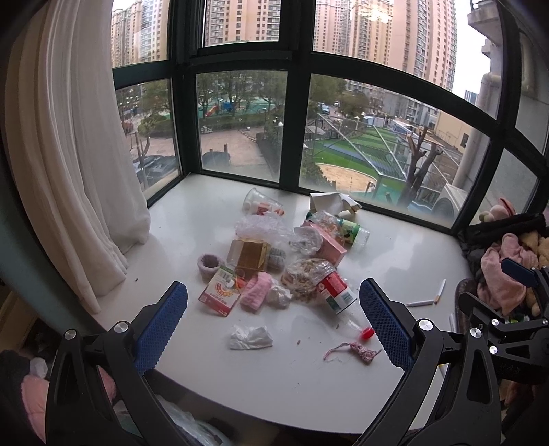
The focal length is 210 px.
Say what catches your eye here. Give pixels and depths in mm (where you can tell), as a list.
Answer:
- pink box [326,242]: 587 mm
- clear cup [259,202]
- red label [338,292]: 449 mm
- red-and-white packet [220,292]: 491 mm
- white window sill [192,220]
- white curtain [69,154]

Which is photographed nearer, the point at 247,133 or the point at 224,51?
the point at 224,51

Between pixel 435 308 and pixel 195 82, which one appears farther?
pixel 195 82

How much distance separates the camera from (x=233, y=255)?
57.6 centimetres

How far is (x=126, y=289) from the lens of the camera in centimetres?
47.7

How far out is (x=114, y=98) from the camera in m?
0.32

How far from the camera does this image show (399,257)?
2.068 feet

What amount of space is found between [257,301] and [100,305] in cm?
46.5

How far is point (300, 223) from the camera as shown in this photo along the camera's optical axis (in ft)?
2.42

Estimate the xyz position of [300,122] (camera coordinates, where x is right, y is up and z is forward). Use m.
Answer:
(0.099, 0.365, 0.701)

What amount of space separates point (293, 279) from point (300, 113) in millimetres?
560

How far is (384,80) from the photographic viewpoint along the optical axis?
503mm

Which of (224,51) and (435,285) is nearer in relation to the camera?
(435,285)

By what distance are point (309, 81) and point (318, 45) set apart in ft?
0.48

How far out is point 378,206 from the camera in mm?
821

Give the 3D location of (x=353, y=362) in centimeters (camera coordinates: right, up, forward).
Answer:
(18.2, -31.7, 37.5)

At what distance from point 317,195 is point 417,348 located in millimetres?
722

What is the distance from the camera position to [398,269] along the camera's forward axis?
0.59 meters
